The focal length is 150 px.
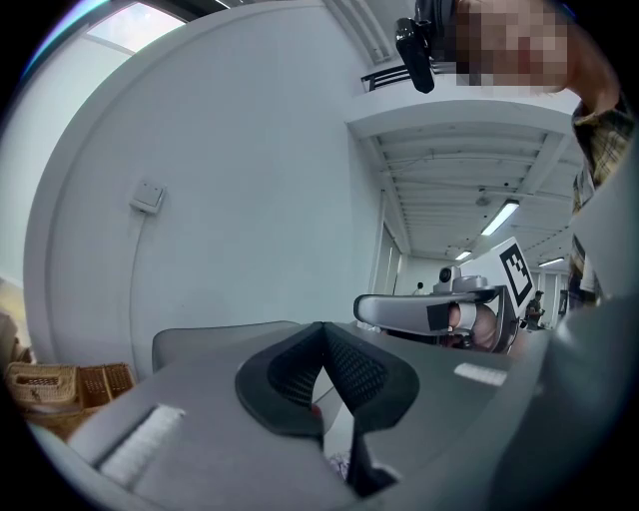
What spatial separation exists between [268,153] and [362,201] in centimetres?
104.4

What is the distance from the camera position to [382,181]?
1.738 meters

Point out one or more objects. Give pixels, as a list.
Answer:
- purple bloom (339,466)

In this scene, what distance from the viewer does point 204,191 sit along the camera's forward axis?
1.284ft

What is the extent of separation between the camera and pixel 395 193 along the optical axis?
6.946ft

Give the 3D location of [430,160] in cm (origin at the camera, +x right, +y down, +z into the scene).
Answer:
(126.8, -105.5, 134.5)

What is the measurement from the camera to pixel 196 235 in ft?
1.279

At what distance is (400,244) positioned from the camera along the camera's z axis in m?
3.915

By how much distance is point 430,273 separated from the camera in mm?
4143

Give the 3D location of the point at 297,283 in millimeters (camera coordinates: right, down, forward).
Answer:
(-122, 168, 766)

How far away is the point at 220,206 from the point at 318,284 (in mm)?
677

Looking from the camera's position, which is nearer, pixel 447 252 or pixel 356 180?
pixel 356 180

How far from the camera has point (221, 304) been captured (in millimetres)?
464

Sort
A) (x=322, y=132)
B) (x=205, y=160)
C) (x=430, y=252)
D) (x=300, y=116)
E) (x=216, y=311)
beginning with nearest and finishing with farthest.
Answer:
(x=205, y=160) < (x=216, y=311) < (x=300, y=116) < (x=322, y=132) < (x=430, y=252)

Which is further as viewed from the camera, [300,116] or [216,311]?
[300,116]

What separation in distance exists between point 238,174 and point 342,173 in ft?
2.635

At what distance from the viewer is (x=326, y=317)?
1032mm

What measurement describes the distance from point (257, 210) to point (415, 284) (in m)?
5.183
